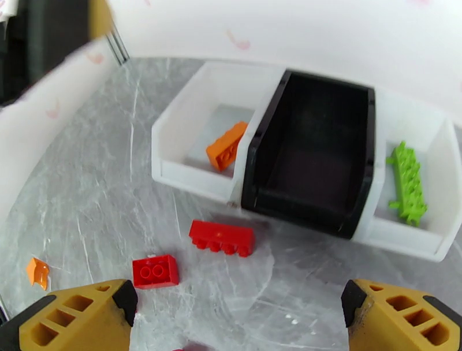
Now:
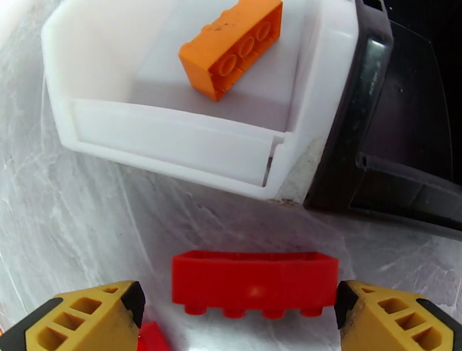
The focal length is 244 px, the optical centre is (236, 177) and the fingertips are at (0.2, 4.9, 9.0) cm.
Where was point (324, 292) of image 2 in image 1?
[246, 239]
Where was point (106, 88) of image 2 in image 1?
[175, 157]
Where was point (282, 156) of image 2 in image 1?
[229, 187]
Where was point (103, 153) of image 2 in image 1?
[171, 182]
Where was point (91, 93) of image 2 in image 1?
[169, 158]
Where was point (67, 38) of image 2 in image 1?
[163, 134]
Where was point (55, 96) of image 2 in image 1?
[155, 156]
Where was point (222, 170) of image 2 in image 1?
[212, 191]
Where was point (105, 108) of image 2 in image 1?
[176, 164]
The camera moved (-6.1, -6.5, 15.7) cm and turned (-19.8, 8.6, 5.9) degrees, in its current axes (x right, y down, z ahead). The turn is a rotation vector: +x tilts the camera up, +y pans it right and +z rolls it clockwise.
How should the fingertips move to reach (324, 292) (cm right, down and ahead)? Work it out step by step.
In image 1: (246, 239)
Lens distortion: too large to triangulate
Depth ≈ 7.9 cm
Right of the camera ≈ 3.3 cm
Down from the camera ≈ 4.4 cm
Offset = (right, down, depth) - fingertips = (3.3, 4.4, 7.9) - (0.2, 4.9, 9.0) = (3.1, -0.5, -1.1) cm
Would the fingertips close on that exact spot? maybe
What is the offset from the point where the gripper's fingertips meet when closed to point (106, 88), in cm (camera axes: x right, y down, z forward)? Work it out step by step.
In image 1: (175, 157)
Lens distortion: too large to triangulate
Depth ≈ 11.2 cm
Right of the camera ≈ -7.2 cm
Down from the camera ≈ -4.9 cm
Offset = (right, down, depth) - fingertips = (-7.2, -4.9, 11.2) - (0.2, 4.9, 9.0) = (-7.4, -9.8, 2.2) cm
Would the fingertips close on that exact spot? no
